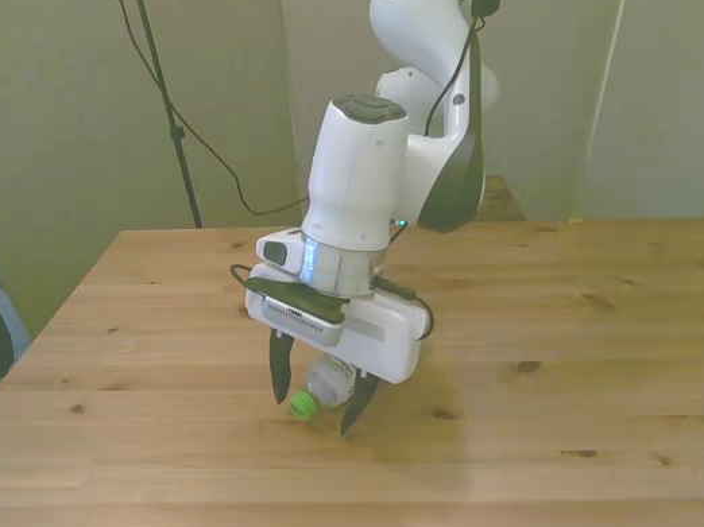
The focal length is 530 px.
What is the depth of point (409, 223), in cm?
57.1
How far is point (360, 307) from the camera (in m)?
0.511
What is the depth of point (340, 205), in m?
0.467
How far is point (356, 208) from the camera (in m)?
0.467
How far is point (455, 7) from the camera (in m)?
0.605
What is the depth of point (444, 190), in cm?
53.0
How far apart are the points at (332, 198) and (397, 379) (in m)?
0.186
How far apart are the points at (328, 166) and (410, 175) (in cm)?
10.6
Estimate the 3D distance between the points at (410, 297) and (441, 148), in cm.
16.2
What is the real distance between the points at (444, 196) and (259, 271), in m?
0.209
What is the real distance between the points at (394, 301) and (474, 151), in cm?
17.8
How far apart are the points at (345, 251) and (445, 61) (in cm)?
27.2
